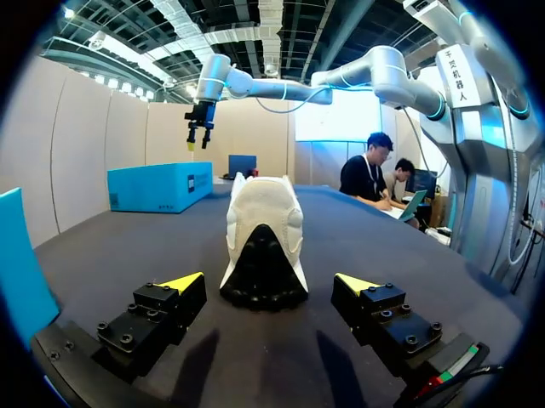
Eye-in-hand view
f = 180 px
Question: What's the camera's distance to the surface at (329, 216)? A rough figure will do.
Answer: Estimated at 47 cm.

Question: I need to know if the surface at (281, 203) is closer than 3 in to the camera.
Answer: no

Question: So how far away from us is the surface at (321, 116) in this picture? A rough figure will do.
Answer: Its depth is about 184 cm.

